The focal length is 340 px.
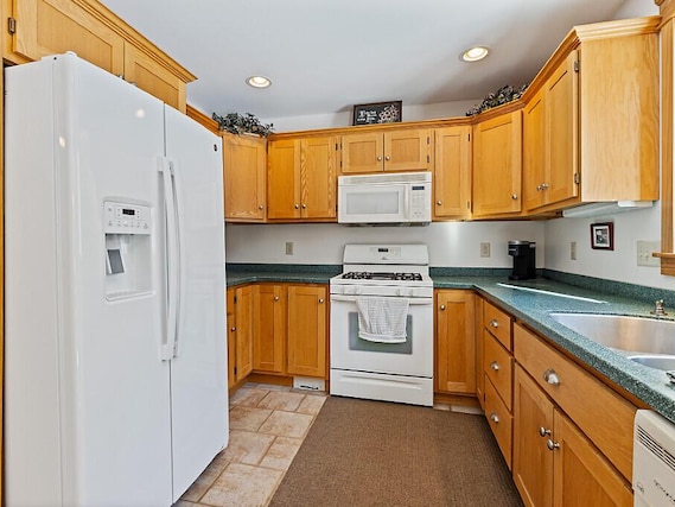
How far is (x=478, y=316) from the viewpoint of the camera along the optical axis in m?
2.37

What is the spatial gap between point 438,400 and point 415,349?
1.39 ft

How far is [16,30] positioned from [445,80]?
2.42 meters

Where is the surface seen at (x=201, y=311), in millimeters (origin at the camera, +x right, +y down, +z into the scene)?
(-636, 270, 1580)

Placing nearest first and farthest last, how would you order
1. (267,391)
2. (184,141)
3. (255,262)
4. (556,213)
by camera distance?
(184,141), (556,213), (267,391), (255,262)

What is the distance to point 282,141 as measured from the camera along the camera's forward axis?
299 cm

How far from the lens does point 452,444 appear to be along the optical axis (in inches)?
79.9

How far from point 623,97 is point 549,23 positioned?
0.69 m

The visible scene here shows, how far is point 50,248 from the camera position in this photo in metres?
1.01

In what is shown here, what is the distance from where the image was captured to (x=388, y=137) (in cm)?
278

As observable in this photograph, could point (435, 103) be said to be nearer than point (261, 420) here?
No

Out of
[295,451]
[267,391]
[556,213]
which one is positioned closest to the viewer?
[295,451]

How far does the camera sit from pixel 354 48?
2.13m

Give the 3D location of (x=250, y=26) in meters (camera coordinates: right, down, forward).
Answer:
(-0.48, -1.26, 1.90)

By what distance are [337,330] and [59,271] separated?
1.88 m

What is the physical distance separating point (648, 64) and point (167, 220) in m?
2.15

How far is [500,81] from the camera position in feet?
8.52

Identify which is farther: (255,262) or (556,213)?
(255,262)

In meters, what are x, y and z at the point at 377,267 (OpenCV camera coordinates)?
(0.35, 0.13, 3.04)

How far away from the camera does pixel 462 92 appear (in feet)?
9.08

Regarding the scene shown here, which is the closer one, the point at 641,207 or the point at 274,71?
the point at 641,207

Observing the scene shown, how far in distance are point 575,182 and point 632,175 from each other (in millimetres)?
216

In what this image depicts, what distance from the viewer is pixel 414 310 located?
2.47 meters
